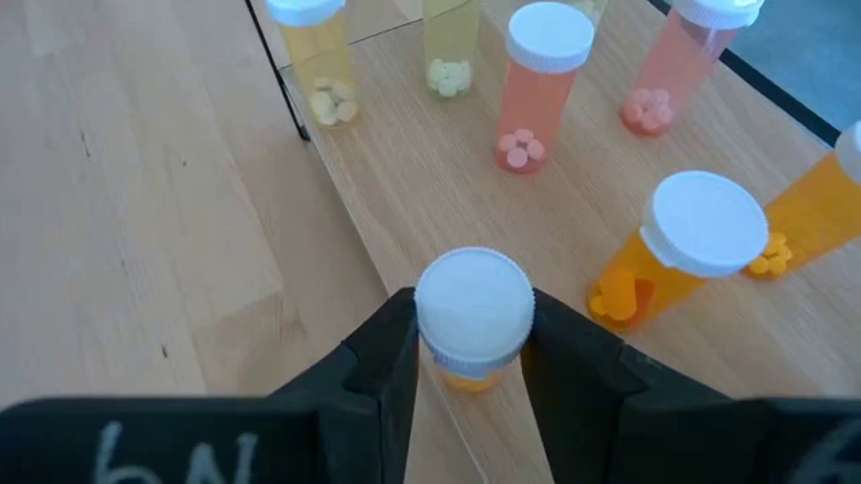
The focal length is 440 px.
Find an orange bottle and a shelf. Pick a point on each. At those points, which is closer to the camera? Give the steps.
Orange bottle: pixel (470, 323), depth: about 9.3 cm
Shelf: pixel (404, 175), depth: about 18.1 cm
Comparison: 9.3 < 18.1
Answer: orange bottle
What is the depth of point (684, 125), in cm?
19.0
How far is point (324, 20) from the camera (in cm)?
14.7
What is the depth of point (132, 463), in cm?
3.5
